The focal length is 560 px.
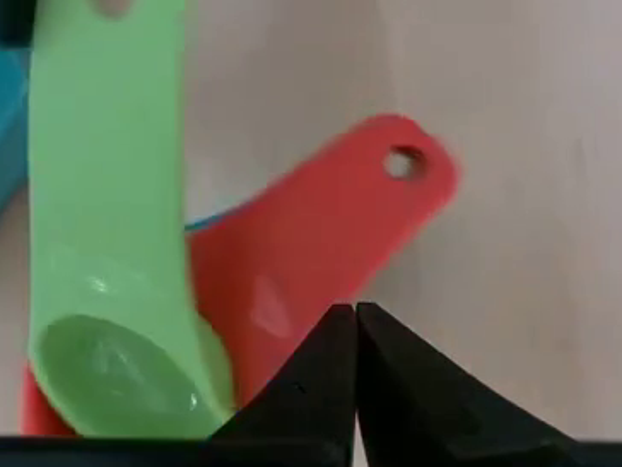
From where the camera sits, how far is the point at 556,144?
0.194m

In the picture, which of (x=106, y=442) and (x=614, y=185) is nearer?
(x=106, y=442)

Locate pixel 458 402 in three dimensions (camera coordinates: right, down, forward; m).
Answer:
(0.018, 0.020, 0.067)

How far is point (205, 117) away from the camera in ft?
0.721

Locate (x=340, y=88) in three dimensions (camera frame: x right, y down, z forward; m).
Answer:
(0.011, -0.055, 0.211)

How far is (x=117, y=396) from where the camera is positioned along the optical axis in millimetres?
130

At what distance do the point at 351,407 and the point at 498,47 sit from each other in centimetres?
17.4

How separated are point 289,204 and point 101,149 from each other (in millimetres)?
50

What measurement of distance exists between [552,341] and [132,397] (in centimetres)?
13.6

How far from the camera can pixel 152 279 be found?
109mm

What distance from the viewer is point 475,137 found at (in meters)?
0.200

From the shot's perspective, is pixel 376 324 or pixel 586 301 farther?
pixel 586 301

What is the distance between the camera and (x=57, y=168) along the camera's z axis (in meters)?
0.106

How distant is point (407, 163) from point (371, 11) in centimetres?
9.2

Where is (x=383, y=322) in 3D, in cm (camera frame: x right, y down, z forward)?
(1.2, 1.5, 9.5)

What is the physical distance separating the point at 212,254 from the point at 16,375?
0.453 feet

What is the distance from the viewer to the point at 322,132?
0.211 meters

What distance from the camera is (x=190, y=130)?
220mm

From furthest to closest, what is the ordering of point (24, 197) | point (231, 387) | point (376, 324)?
1. point (24, 197)
2. point (231, 387)
3. point (376, 324)

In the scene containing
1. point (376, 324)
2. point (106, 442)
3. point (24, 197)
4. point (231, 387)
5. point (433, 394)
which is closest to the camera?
point (106, 442)

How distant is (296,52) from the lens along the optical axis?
21.6 cm

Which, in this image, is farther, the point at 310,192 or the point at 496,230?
the point at 496,230

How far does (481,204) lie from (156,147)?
0.426 ft
